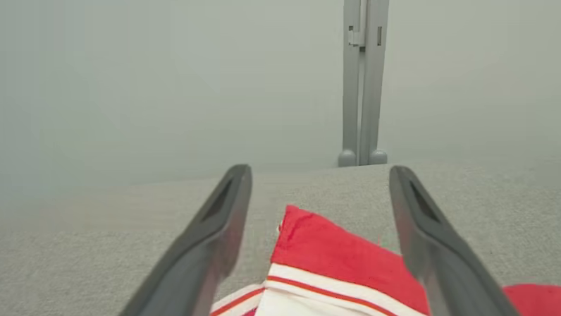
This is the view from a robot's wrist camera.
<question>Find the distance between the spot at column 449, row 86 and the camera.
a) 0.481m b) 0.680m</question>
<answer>b</answer>
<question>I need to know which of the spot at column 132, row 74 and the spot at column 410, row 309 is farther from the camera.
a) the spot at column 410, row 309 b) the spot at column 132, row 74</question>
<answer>b</answer>
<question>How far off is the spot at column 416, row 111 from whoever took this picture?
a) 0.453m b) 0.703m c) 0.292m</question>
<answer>b</answer>
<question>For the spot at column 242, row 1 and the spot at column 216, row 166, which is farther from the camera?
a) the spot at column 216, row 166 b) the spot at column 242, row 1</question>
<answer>a</answer>
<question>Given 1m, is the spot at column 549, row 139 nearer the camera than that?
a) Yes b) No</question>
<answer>a</answer>
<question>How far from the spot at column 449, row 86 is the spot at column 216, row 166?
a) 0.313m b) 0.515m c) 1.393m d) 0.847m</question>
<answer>b</answer>
